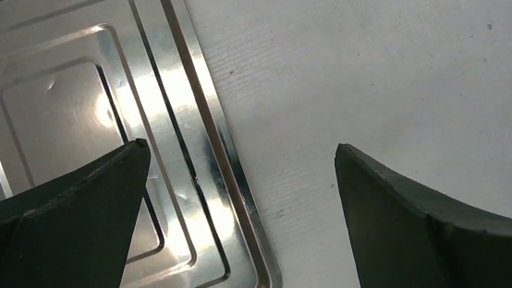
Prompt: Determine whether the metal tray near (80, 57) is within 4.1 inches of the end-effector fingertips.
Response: No.

